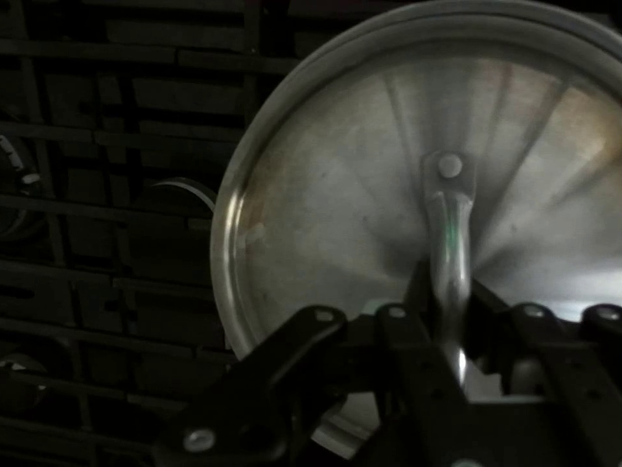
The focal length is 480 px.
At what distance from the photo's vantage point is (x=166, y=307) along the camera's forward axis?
370 mm

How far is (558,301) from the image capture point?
0.16 meters

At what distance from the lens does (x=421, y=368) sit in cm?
9.4

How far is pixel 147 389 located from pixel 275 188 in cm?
27.3

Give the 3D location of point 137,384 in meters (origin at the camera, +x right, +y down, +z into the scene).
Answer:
(-0.140, 0.122, 0.397)

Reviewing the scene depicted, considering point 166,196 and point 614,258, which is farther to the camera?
point 166,196

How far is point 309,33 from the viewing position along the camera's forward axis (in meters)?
0.30

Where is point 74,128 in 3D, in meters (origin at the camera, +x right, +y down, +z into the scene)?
(-0.153, -0.068, 0.325)

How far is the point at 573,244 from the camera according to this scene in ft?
0.53

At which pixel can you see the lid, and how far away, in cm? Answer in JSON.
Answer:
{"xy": [335, 215], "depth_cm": 18.8}

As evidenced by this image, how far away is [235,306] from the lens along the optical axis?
0.660ft

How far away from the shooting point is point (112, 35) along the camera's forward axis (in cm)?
32.3

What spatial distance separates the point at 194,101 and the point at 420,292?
22.7cm

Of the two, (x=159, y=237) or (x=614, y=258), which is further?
(x=159, y=237)

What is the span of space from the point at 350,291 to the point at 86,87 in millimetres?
254

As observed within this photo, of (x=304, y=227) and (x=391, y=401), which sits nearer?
(x=391, y=401)

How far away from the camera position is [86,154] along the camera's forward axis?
0.35 meters

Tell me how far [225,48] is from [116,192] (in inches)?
5.17
